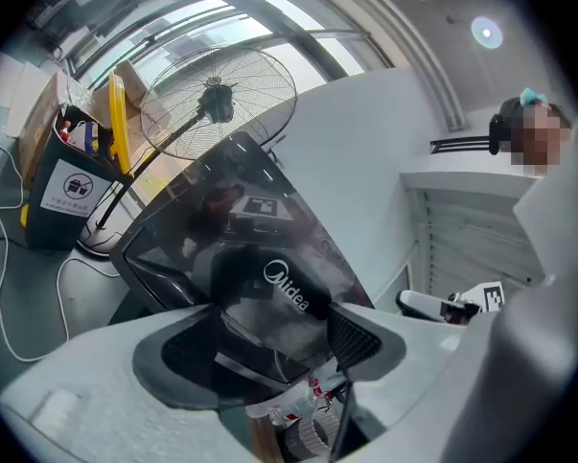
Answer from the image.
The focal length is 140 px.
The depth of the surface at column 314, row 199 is 112.4 cm.
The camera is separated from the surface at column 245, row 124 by 83.2 cm.
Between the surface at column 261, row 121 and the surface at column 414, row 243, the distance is 246.5 cm.
